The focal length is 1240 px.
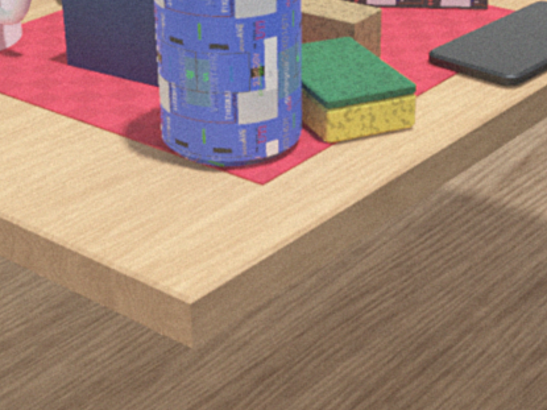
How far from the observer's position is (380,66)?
743 millimetres

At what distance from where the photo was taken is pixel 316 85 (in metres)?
0.718

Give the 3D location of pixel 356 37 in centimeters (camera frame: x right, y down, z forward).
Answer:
(5.3, -10.8, 79.7)

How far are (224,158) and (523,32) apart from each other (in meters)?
0.278

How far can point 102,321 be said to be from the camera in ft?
6.960

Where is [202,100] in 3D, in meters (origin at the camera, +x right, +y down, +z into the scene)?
(-0.038, -0.056, 0.665)

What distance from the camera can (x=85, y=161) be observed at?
0.699m

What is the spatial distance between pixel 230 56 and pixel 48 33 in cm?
27.1

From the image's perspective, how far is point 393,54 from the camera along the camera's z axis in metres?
0.836

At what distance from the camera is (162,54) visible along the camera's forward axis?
0.673 metres

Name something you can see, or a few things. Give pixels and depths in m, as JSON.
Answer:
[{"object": "sponge", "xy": [352, 91], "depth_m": 0.709}, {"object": "jar", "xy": [228, 36], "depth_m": 0.646}]

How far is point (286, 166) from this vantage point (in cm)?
68.6

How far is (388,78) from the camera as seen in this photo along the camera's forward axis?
726 mm
